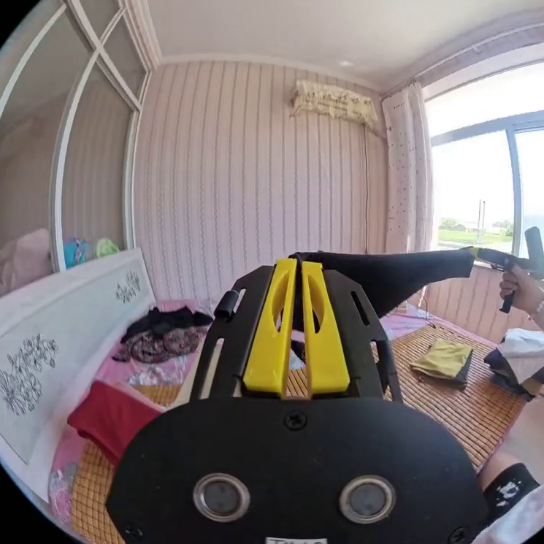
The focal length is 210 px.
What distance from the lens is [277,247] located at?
1868 mm

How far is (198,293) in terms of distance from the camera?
1749 millimetres

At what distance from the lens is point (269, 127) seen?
58.68 inches

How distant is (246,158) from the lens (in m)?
1.537

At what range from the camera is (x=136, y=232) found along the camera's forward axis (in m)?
1.467

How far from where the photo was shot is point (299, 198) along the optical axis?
177.1cm

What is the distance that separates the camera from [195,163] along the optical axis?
1.452 m

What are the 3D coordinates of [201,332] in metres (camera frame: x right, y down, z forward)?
(-0.433, 0.364, 1.190)

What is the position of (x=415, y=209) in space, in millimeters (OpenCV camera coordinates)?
(1379, -600, 1618)

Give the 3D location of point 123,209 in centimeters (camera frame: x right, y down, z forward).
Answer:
(-113.7, -44.4, 130.2)

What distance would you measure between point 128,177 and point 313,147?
1.588 m

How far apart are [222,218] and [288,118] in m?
1.060

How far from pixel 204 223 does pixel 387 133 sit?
2.152 m

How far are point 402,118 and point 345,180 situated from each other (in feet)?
3.218

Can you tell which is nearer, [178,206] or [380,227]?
[178,206]

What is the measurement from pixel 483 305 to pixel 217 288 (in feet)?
7.519

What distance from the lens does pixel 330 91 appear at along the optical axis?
1340 millimetres

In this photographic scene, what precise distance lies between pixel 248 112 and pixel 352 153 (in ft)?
3.530

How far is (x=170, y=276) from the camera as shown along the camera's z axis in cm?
164.4

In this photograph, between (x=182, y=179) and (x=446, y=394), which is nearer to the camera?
(x=446, y=394)
